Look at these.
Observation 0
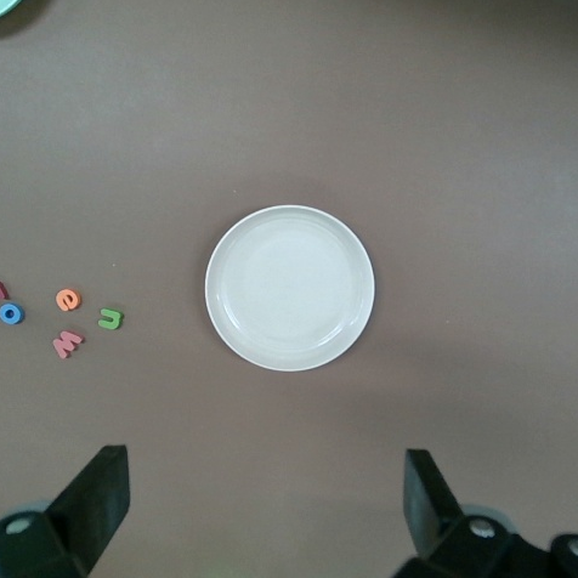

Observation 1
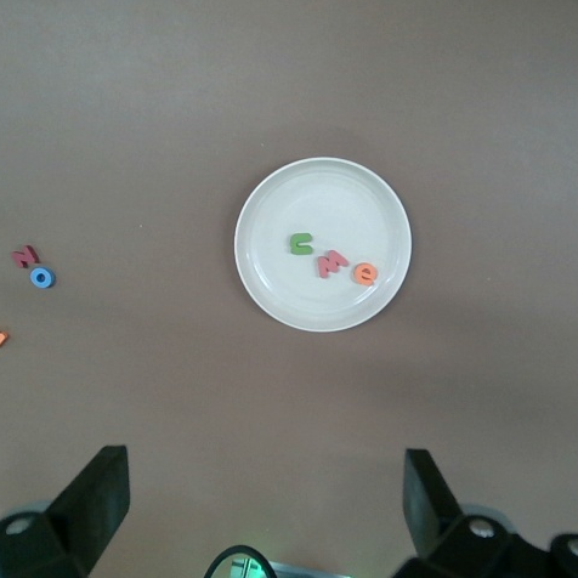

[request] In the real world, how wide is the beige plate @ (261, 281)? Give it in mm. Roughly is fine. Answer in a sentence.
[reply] Side to side, the width of the beige plate @ (261, 281) is about 199mm.
